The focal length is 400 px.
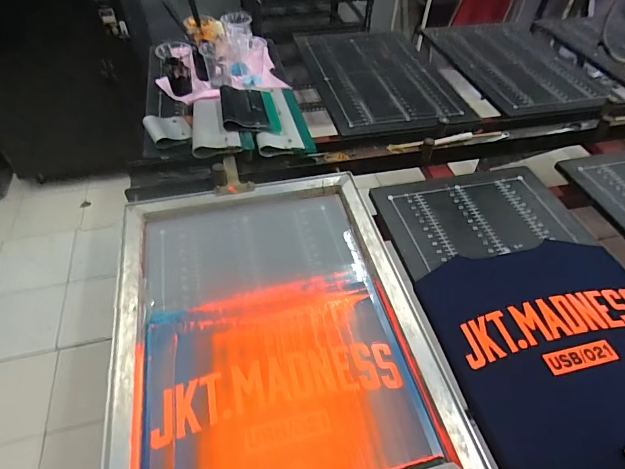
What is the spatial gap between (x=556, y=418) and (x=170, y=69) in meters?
1.087

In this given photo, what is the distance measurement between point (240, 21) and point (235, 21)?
0.053ft

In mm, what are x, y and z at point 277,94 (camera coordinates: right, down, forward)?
(-91, -367, 1033)

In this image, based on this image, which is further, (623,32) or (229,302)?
(623,32)

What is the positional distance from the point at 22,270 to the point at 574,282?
192.0 cm

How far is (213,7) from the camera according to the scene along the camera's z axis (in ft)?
6.703

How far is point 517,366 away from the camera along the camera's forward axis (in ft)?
1.981

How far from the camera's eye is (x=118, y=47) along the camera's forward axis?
152.9cm

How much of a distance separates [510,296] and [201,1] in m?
2.062

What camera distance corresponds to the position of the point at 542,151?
3.209ft

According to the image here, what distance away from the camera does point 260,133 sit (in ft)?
2.822

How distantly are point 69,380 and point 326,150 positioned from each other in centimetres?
117.3

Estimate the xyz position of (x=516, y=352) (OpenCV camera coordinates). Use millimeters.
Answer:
(317, 183, 616)

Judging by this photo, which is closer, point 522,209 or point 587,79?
point 522,209

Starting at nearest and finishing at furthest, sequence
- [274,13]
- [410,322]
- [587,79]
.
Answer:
[410,322] < [587,79] < [274,13]

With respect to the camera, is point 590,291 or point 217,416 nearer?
point 217,416

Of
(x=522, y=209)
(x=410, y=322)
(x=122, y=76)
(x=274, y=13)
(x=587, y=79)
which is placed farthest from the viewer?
(x=274, y=13)

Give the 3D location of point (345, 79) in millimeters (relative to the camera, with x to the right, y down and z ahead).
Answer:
(95, -453, 1155)

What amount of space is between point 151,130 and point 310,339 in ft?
1.989

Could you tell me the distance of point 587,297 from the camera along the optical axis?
687mm

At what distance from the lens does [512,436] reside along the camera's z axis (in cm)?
55.6

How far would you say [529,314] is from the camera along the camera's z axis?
66.3cm

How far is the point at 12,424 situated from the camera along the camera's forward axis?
123.8 centimetres
